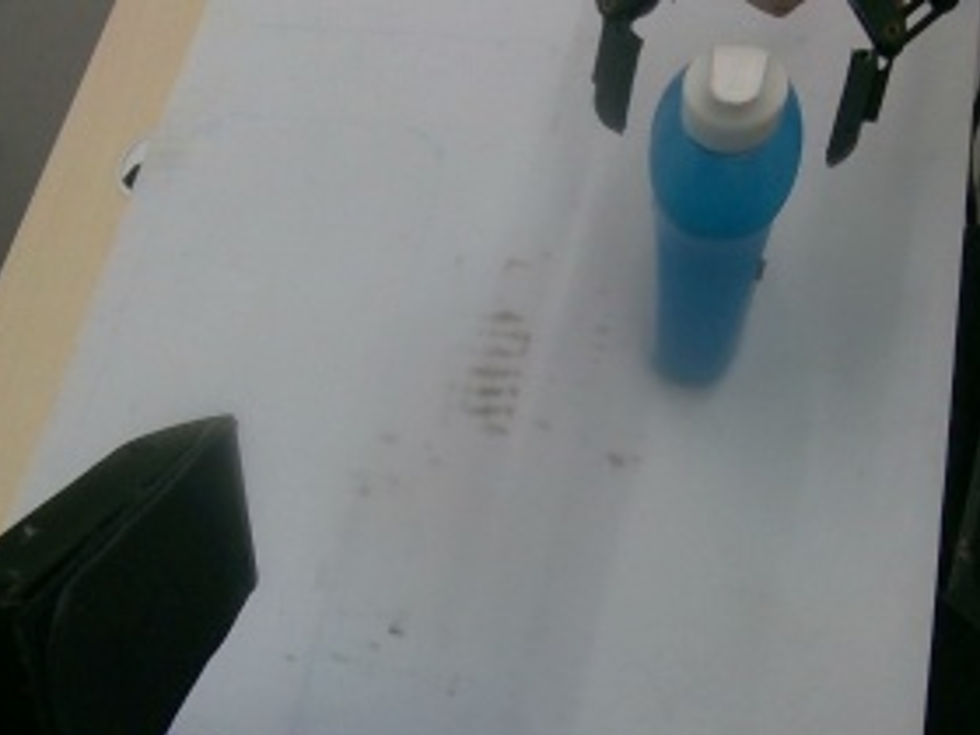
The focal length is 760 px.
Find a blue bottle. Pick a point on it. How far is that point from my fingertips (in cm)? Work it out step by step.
Where the fingertips would meet: at (590, 471), depth ≈ 11.4 cm
Blue bottle: at (729, 120), depth ≈ 23.4 cm
Ahead = object depth - fingertip depth = 23.4 - 11.4 = 12.0 cm
Right of the fingertips ≈ 5.3 cm
Down from the fingertips ≈ -10.0 cm
Total distance = √(ahead² + right² + down²) = √(12.0² + 5.3² + (-10.0)²) = 16.5 cm
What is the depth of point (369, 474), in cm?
41.8
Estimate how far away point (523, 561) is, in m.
0.394
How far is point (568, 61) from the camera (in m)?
0.477
